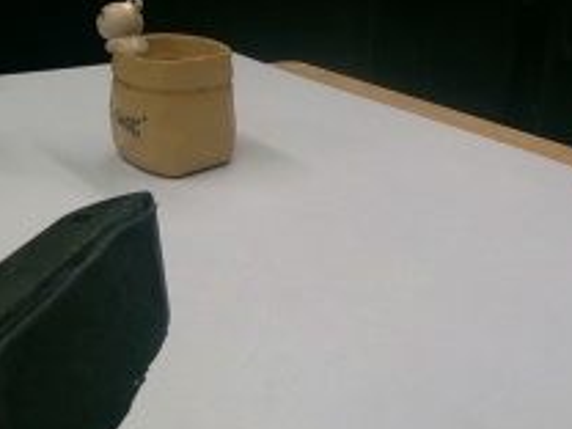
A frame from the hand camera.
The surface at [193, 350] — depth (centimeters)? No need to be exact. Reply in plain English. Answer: The surface at [193, 350] sits about 25 centimeters away.
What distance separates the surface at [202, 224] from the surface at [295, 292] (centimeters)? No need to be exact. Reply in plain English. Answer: Approximately 8 centimeters.
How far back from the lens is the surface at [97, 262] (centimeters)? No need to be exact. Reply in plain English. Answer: 8 centimeters or so.
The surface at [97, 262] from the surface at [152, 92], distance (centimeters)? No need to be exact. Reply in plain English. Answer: My estimate is 31 centimeters.
